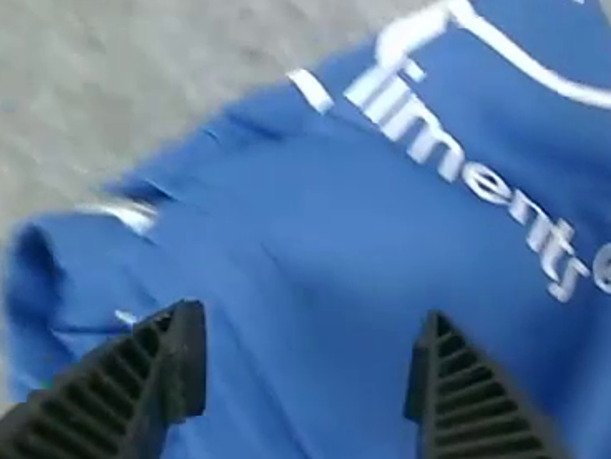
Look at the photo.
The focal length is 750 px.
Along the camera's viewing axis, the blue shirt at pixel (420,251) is 19.9 cm out.
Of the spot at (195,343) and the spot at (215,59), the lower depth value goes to the spot at (195,343).
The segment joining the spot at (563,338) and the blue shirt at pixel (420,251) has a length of 4.4 cm.
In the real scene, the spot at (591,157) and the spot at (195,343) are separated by 13.1 cm, point to point.
